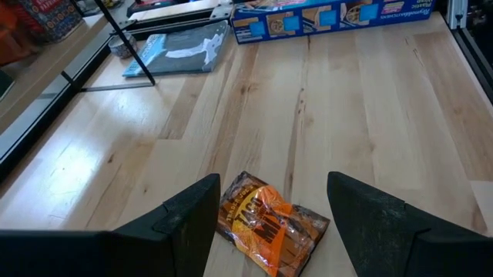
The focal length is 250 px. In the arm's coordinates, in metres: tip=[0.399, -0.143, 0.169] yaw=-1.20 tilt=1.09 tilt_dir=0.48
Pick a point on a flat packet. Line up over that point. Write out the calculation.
Flat packet: at (271, 225)
Where the gripper would land: below the picture
Offset right in the picture ≈ -0.019 m
Offset up in the picture ≈ 0.047 m
Picture right, in the arm's axes = (cos(yaw), sin(yaw)) = (cos(-1.20), sin(-1.20)) = (0.362, -0.932)
Picture up, in the arm's axes = (-sin(yaw), cos(yaw)) = (0.932, 0.362)
Move = offset right × picture right + offset up × picture up = -0.019 × (0.362, -0.932) + 0.047 × (0.932, 0.362) = (0.037, 0.035) m
Goal = tip + move = (0.399, -0.143) + (0.037, 0.035) = (0.436, -0.108) m
Length of the move = √(0.037² + 0.035²) = 0.051 m
Lined up before the move (within 0.02 m)? 0.051 ≥ 0.02, so no
